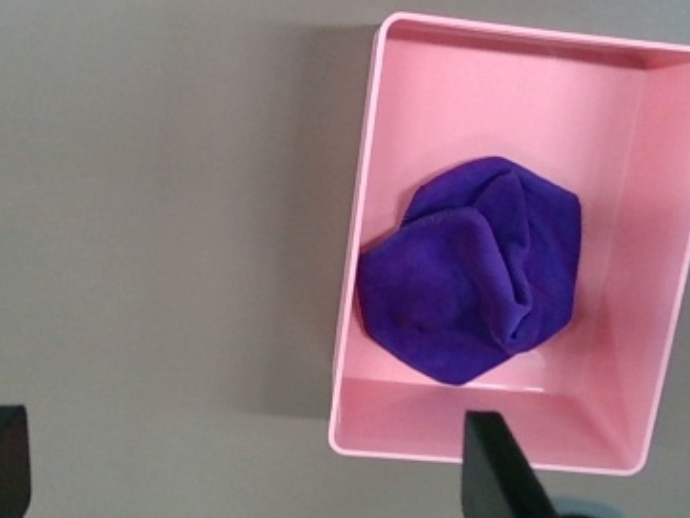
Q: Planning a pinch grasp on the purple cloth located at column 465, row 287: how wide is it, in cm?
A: 19.0 cm.
